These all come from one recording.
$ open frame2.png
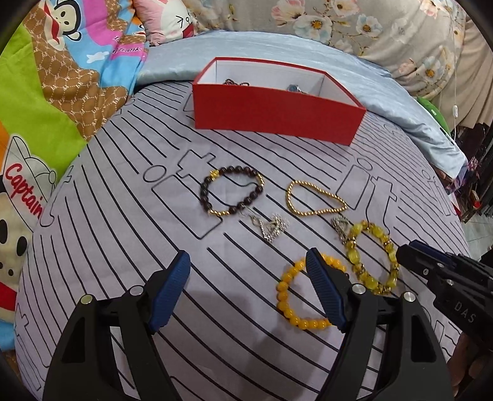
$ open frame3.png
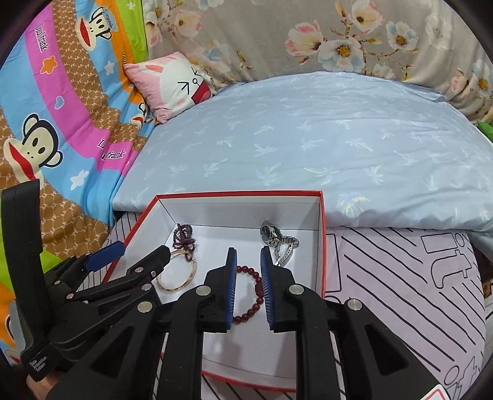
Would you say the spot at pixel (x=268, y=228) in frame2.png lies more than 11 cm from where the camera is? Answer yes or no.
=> yes
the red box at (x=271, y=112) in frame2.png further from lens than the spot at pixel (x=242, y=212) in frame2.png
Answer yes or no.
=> yes
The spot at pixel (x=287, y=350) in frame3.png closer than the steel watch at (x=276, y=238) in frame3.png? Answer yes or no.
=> yes
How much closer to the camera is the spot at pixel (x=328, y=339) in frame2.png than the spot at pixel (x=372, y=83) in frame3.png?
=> 43.3 cm
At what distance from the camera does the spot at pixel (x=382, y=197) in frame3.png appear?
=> 19.3 cm
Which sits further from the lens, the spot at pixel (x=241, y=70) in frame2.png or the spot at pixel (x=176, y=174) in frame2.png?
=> the spot at pixel (x=241, y=70) in frame2.png
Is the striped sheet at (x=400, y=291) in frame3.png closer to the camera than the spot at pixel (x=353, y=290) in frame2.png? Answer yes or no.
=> no
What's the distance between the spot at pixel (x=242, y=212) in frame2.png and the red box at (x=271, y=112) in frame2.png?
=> 13.1 cm
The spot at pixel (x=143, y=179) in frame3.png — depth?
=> 36.0 cm
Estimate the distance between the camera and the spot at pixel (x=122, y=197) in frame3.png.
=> 33.8 cm
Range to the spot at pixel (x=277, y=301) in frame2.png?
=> 12.6 cm
